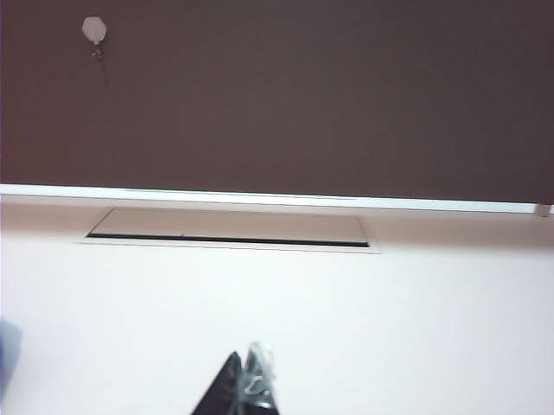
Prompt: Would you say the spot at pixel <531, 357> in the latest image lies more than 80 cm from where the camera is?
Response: No.

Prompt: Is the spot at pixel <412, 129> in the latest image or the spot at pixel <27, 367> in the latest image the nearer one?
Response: spot at pixel <27, 367> in the latest image

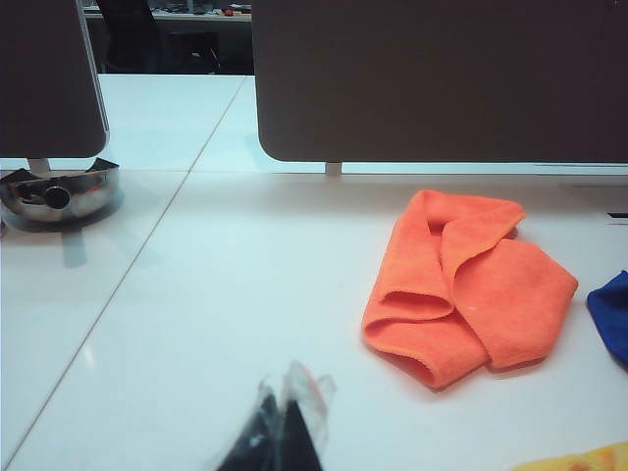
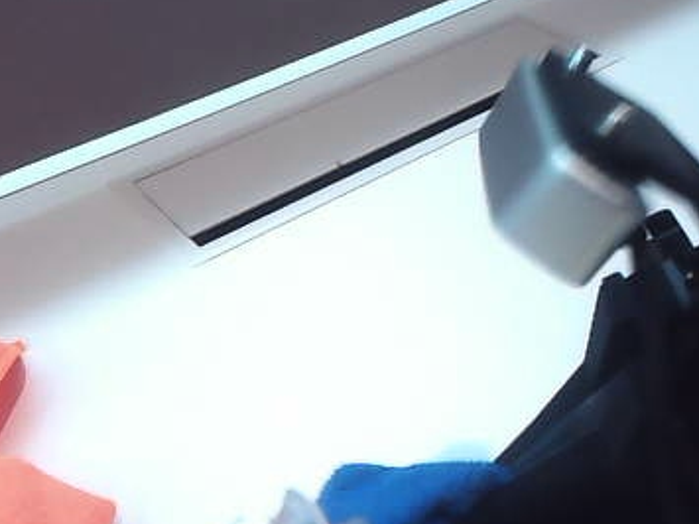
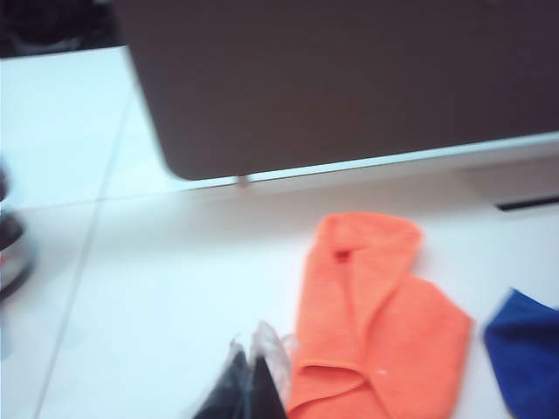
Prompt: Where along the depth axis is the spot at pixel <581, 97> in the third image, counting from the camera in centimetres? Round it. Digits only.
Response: 20

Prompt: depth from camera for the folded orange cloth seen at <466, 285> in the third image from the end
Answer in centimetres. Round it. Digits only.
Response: 37

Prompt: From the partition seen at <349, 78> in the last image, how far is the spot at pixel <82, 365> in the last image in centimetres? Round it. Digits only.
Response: 42

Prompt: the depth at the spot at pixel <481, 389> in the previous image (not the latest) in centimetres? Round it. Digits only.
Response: 45

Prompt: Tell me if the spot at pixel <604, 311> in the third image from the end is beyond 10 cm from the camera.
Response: Yes.

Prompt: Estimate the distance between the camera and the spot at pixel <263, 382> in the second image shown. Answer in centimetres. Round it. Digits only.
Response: 30

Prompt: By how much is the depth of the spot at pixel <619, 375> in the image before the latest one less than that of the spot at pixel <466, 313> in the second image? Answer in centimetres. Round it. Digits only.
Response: 10

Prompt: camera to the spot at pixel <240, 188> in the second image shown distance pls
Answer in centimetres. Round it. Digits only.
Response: 57

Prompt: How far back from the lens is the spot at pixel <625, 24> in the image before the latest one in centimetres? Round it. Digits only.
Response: 75

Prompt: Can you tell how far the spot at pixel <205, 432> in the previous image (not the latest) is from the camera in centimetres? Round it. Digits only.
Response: 44

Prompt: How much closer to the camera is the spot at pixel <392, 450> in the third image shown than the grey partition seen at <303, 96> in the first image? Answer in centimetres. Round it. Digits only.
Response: 14

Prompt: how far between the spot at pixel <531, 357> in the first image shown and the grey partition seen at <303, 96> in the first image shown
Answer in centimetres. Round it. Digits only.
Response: 41

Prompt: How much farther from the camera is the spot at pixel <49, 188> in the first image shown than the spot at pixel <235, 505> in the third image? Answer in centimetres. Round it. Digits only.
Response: 23

